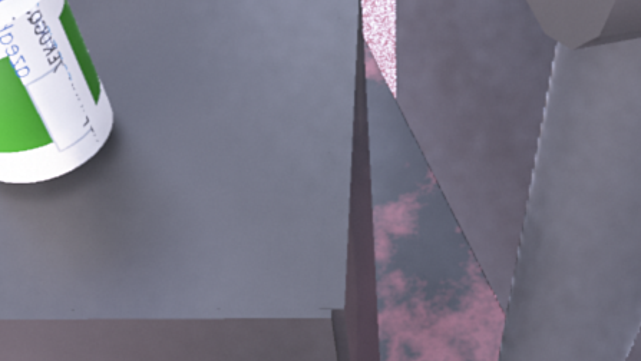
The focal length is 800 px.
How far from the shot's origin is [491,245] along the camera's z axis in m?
1.382

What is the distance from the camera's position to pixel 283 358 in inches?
12.65

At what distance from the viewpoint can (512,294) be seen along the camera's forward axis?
414mm

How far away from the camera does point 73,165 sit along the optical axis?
34.4cm

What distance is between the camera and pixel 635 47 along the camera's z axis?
0.816ft
